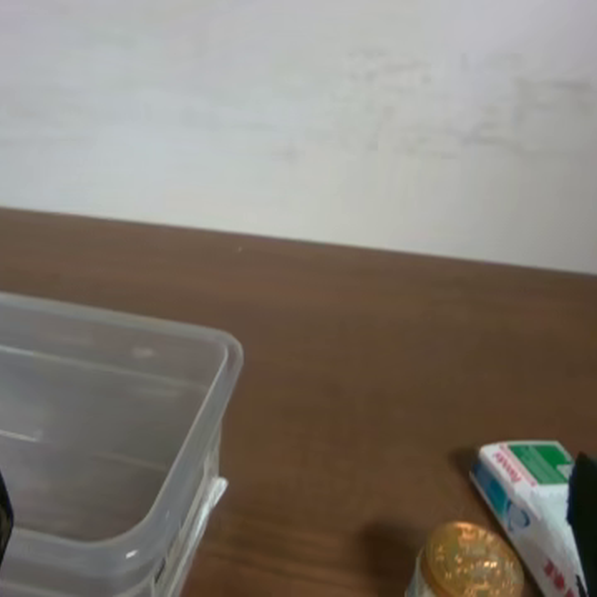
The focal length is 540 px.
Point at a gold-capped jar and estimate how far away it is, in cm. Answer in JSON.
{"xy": [468, 566], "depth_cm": 22.0}
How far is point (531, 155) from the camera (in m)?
0.560
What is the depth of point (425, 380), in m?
0.416
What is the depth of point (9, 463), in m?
0.315
